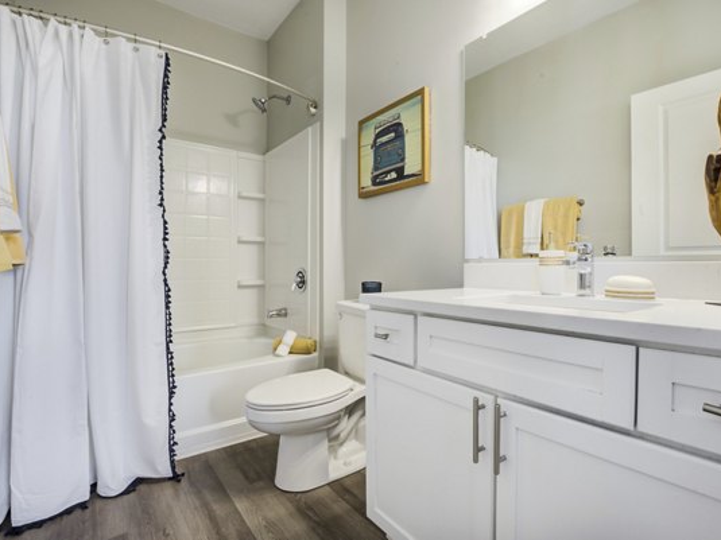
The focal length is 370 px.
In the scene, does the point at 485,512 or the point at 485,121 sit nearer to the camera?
the point at 485,512

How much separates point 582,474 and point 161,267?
163cm

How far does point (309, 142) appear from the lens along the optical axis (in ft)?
7.43

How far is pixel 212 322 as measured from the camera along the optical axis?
2650 millimetres

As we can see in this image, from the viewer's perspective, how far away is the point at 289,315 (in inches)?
97.8

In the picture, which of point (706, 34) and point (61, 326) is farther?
point (61, 326)

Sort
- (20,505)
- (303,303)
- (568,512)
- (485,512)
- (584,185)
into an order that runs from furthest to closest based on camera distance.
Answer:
(303,303), (20,505), (584,185), (485,512), (568,512)

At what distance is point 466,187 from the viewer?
59.3 inches

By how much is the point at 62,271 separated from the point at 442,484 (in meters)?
1.52

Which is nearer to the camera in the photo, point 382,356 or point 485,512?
point 485,512

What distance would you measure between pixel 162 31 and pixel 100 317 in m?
2.02

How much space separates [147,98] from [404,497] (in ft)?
5.96

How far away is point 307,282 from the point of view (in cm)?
229

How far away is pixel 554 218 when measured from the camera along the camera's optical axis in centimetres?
124

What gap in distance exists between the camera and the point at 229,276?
8.96ft

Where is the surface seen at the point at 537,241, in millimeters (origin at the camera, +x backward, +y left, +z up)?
(-1286, -622, 100)

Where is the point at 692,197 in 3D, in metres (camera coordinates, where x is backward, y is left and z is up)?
(-0.94, -0.87, 0.19)

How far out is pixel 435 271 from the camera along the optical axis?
1.66 meters

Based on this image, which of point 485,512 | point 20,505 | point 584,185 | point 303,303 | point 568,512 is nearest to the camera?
point 568,512

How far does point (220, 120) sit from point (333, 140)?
1.03 metres

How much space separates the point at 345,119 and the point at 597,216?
1.58 metres

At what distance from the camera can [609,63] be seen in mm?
1105

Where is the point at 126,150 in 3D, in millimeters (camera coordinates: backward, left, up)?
(-1582, 969, 497)
